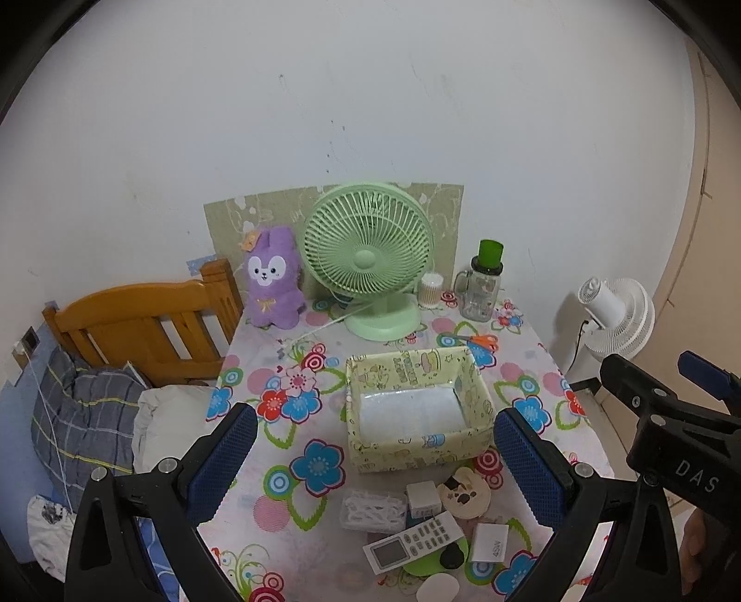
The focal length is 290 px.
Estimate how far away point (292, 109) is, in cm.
44.0
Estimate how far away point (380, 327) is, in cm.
62.1
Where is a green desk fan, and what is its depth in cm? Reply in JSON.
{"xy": [366, 239], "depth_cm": 41.5}
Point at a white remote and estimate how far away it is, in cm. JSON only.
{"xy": [430, 536], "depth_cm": 28.4}
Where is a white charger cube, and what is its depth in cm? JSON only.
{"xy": [423, 496], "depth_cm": 32.9}
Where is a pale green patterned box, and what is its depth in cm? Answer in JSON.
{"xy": [415, 368], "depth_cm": 46.0}
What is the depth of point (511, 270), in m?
0.751
